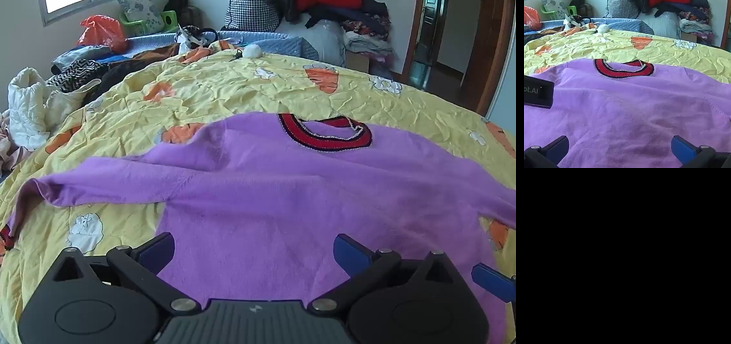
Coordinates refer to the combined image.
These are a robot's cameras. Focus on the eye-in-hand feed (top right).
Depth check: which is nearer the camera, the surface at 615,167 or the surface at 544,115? The surface at 615,167
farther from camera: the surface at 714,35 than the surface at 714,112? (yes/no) Yes
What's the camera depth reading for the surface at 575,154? Approx. 21.7 cm
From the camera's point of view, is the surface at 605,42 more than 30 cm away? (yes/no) Yes
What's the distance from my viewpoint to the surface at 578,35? Approx. 76.5 cm
